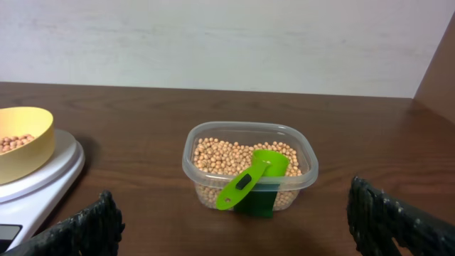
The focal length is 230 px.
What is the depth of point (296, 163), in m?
0.303
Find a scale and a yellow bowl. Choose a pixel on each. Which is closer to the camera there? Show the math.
Scale: pixel (30, 195), depth ≈ 26.9 cm
Yellow bowl: pixel (24, 120), depth ≈ 32.0 cm
Compare the depths: 26.9 < 32.0
Closer: scale
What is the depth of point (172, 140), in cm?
41.8
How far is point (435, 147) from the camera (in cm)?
44.4
